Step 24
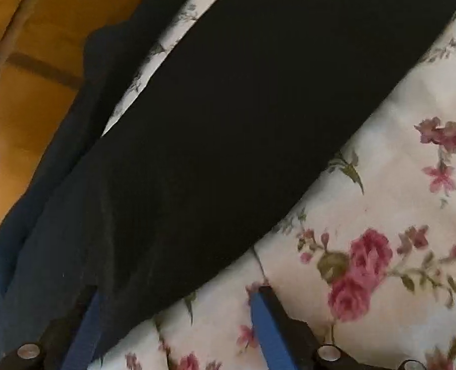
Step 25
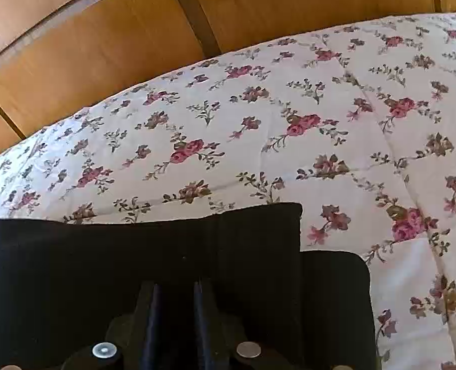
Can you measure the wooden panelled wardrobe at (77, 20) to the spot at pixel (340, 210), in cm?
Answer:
41.6 centimeters.
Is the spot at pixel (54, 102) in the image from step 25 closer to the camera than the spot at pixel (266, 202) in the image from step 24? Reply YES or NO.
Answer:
NO.
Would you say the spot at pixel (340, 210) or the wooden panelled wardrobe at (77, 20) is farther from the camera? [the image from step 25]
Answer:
The wooden panelled wardrobe at (77, 20).
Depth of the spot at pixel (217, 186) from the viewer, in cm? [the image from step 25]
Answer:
22.3 centimeters.
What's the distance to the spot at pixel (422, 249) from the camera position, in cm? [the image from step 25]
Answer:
14.4 centimeters.
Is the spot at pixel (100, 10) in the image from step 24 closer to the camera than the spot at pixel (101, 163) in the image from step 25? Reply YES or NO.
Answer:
NO.
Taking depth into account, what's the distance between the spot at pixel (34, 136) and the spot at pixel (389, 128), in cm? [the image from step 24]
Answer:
52.7 centimeters.
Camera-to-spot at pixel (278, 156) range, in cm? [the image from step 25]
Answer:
22.6 centimeters.
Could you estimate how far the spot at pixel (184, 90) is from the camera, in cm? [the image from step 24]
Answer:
16.7 centimeters.
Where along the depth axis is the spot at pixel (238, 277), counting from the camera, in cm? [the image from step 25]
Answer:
11.8 centimeters.
